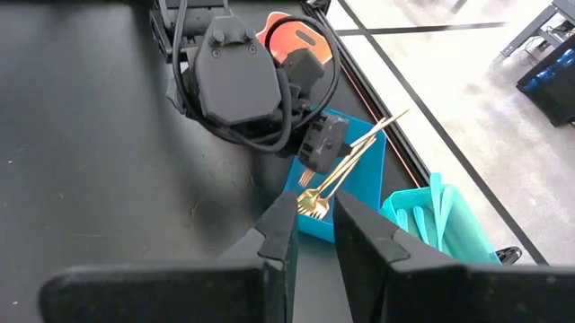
1. At what distance from the camera does pixel (x=443, y=227) appear? Answer in a sentence.
That's 16.4 in.
2. depth of pixel (x=514, y=158)
Answer in a sentence.
Pixel (x=514, y=158) sits about 75.3 in away.
3. Between pixel (x=75, y=171) and pixel (x=380, y=134), which is at greater depth? Answer in a sentence.
I'd go with pixel (x=380, y=134).
4. From the viewpoint of this shot, is pixel (x=429, y=64) under 60 in away?
Nope.
5. Of pixel (x=119, y=256) and pixel (x=516, y=189), which sits deeper in the scene? Answer in a sentence.
Pixel (x=516, y=189) is deeper.
